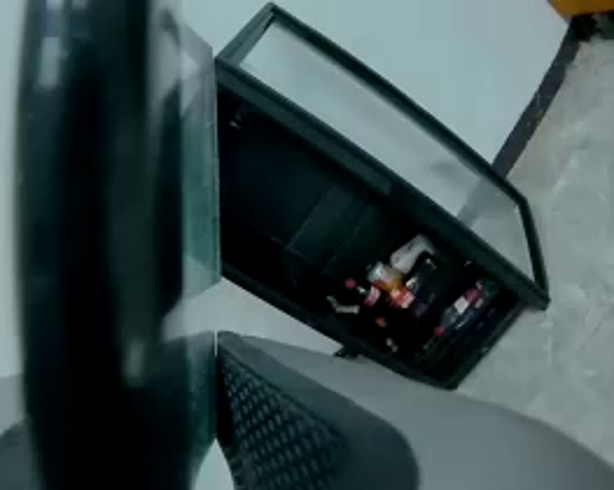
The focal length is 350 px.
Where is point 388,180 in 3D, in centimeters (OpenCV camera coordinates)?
(16.6, -12.3, 71.2)

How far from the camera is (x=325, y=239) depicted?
1.10 metres

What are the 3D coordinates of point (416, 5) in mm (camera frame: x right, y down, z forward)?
(379, -706, 940)

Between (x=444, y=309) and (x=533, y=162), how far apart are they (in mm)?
600

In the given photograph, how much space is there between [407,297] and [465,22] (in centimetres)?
86.3

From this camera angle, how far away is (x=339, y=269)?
1147mm

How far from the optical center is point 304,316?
0.85m

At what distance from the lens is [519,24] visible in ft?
3.33

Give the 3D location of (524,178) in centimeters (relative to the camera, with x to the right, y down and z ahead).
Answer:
(76.4, -19.5, 118.8)

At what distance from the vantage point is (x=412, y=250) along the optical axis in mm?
1047

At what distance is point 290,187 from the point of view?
3.380ft

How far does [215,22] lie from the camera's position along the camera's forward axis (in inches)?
33.85

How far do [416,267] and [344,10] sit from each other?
77.5 cm

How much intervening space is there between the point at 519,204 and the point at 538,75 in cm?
45.1

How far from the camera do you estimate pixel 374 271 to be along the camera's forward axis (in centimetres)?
105.6

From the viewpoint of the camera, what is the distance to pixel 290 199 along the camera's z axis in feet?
3.43
